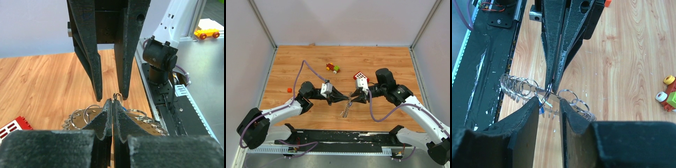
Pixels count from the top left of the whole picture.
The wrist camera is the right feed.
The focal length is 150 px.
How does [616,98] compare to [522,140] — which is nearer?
[522,140]

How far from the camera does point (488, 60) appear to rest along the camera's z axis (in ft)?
1.271

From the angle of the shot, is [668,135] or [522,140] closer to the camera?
[668,135]

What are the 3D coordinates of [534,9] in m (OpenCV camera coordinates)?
(-0.035, -0.088, 0.174)

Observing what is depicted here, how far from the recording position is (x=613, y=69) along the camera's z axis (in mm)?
447

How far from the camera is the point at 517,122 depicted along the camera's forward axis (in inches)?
3.36

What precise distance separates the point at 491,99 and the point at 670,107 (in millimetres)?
466

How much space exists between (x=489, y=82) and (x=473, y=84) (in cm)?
3.9

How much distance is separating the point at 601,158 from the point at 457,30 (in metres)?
0.504

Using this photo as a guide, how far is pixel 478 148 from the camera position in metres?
0.041

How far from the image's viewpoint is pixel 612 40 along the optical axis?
48.0 cm

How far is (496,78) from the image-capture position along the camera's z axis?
0.379 metres

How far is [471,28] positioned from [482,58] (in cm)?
9.3

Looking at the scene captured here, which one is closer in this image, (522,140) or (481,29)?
(522,140)

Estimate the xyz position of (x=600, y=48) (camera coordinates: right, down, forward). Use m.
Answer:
(0.110, -0.107, 0.462)

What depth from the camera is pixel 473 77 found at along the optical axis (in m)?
0.366

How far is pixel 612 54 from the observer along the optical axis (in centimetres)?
46.2

